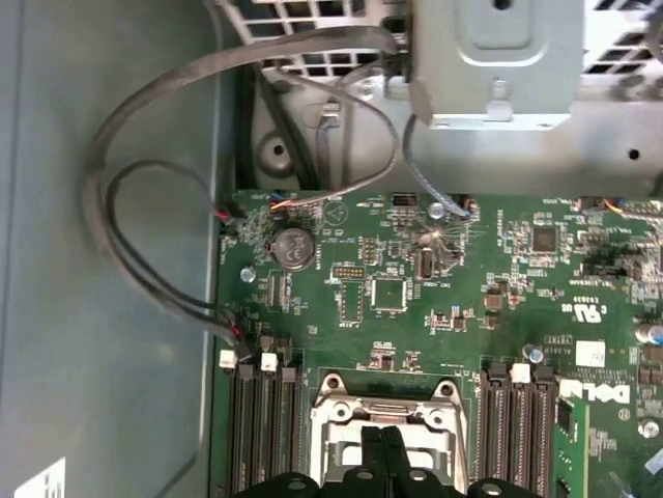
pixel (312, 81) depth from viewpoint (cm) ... 20.4
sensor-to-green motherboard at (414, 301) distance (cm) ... 20.4
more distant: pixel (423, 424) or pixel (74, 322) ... pixel (423, 424)
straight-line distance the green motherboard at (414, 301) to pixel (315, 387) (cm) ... 6.6
